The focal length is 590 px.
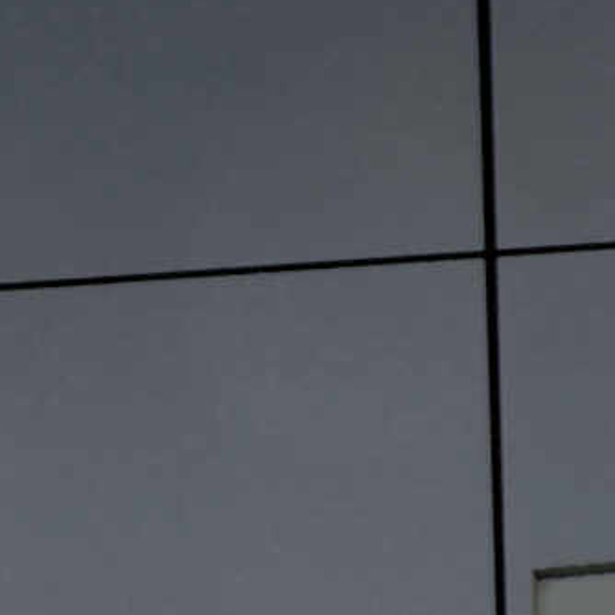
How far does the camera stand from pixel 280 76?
650 millimetres

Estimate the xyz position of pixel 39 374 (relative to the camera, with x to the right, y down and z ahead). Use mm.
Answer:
(-299, 80, 713)

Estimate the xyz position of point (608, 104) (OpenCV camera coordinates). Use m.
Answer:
(0.33, -0.22, 0.63)

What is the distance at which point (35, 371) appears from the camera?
712mm

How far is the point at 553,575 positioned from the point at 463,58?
62 cm

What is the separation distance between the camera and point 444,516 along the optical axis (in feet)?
2.30

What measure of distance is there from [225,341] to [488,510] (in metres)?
0.38

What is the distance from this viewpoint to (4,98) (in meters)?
0.67

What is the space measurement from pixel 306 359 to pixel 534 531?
36cm

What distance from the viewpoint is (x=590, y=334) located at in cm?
66

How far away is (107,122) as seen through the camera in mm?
670

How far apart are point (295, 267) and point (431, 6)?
0.31 meters

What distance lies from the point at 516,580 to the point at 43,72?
0.80 m

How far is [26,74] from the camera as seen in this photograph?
67cm

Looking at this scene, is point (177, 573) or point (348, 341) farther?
point (177, 573)

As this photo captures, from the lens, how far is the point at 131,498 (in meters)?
0.73

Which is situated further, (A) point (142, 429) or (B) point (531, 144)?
(A) point (142, 429)

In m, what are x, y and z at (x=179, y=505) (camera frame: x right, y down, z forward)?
(-0.15, 0.24, 0.72)

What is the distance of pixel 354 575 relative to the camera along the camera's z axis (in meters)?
0.72

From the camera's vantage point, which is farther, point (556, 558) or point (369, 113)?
point (556, 558)

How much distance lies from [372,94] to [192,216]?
0.24 meters
